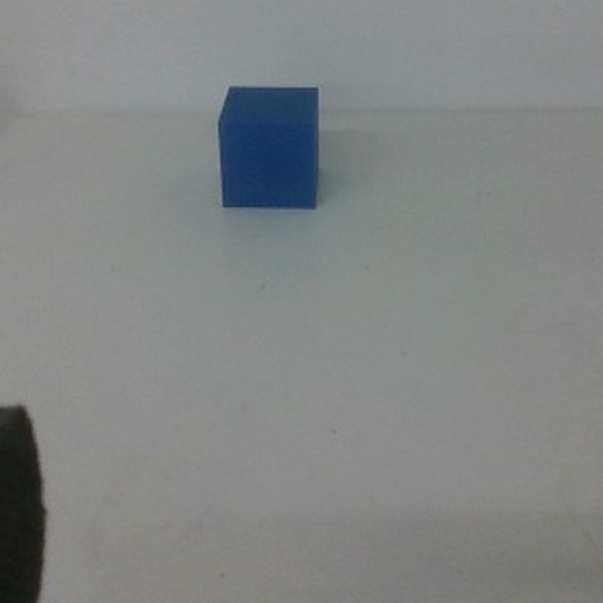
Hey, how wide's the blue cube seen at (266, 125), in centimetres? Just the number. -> 5.1
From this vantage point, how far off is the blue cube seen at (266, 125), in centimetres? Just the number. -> 50.5
